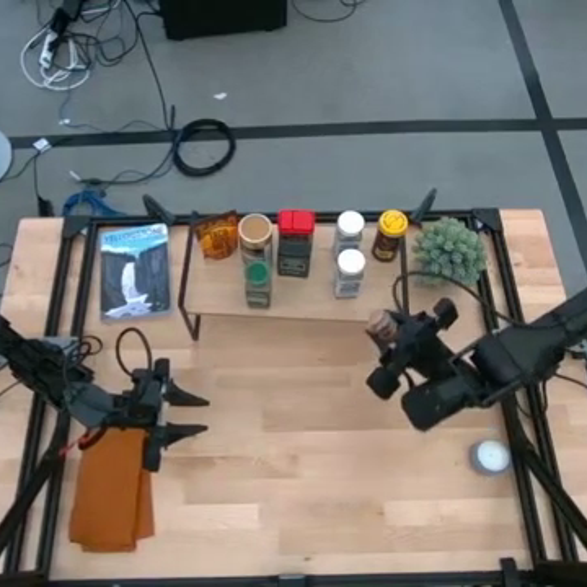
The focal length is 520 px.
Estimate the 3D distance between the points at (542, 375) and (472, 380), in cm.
29.4
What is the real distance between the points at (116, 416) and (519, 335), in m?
0.62
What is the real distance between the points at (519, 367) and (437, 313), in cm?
15.5
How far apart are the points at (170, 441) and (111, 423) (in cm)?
10.1
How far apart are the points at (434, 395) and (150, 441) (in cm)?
44.0
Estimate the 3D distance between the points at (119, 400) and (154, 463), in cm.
12.0
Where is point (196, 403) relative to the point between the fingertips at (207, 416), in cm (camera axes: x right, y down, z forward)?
-2.2, -2.0, 1.2
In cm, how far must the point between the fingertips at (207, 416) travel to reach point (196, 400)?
3.4
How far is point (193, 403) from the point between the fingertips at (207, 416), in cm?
3.6
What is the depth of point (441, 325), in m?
0.81
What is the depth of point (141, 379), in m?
0.83
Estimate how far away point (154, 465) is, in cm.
81.8
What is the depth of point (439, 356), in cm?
76.5
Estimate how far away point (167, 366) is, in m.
0.91
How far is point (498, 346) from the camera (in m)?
0.69
